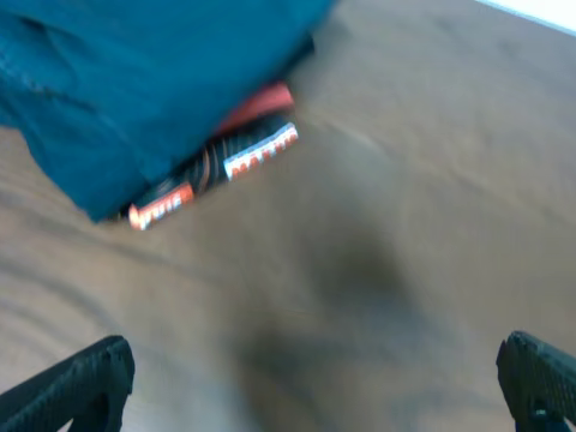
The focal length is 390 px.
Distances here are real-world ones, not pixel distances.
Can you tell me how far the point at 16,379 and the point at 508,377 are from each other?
0.29m

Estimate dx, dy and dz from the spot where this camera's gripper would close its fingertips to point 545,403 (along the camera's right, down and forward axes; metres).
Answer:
(0.049, 0.006, -0.016)

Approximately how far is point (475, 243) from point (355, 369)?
0.508ft

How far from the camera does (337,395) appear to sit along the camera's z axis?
26.2 centimetres

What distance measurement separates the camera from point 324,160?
14.27 inches

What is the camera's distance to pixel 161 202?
0.31 m

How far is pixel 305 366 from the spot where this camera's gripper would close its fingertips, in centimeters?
18.9

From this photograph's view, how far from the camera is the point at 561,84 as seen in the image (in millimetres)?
448

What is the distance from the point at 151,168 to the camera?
10.00 inches

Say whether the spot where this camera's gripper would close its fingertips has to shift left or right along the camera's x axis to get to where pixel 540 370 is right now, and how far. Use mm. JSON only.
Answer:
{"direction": "right", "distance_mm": 48}

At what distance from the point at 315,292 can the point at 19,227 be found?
0.23 metres

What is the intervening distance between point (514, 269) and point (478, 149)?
13.2 centimetres

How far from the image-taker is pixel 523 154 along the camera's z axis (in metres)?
0.39

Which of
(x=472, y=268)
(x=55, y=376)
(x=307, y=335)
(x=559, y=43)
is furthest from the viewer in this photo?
(x=559, y=43)

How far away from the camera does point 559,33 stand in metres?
0.51

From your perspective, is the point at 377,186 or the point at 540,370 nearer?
the point at 540,370

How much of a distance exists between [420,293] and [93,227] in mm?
262

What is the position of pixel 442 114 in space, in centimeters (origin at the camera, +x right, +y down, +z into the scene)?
(16.6, -10.9, 40.6)

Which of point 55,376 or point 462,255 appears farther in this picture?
point 462,255

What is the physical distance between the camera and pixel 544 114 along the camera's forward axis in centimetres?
41.8

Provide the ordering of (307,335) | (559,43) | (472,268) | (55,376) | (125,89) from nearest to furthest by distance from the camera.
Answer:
1. (55,376)
2. (125,89)
3. (307,335)
4. (472,268)
5. (559,43)

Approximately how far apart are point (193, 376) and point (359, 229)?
168 mm

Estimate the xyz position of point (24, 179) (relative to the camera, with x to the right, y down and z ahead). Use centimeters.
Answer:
(-21.3, -3.0, 33.1)

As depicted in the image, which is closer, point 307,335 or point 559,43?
point 307,335

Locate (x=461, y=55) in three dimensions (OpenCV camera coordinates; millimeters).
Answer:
(213, -197, 461)

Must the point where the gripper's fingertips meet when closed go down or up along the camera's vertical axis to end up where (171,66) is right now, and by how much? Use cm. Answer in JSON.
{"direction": "up", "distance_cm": 12.8}

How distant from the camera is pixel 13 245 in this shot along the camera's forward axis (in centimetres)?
30.2
